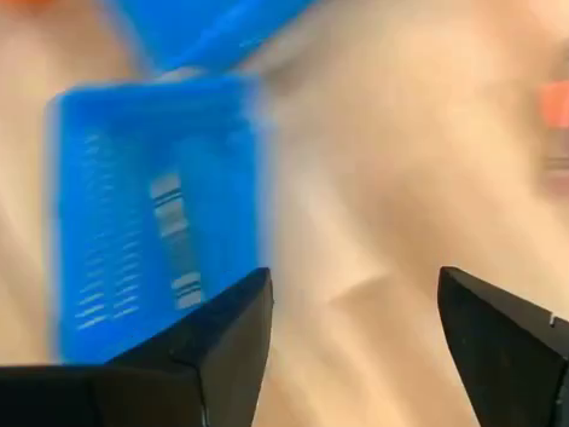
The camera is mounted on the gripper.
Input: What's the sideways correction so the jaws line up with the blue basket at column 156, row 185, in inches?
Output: left: 5
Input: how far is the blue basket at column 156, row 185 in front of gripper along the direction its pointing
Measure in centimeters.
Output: 16
